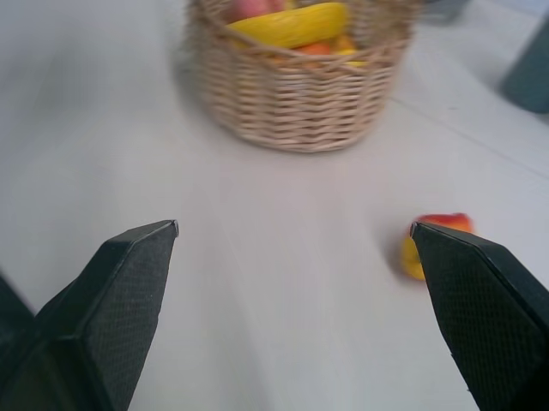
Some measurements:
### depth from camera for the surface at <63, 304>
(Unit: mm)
approximately 58mm

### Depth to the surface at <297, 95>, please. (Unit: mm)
approximately 263mm

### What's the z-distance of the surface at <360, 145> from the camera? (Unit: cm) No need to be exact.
approximately 33cm

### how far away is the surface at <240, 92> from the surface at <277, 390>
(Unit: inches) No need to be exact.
approximately 8in

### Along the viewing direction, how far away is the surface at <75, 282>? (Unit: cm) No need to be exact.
approximately 6cm

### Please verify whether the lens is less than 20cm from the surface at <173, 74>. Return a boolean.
false

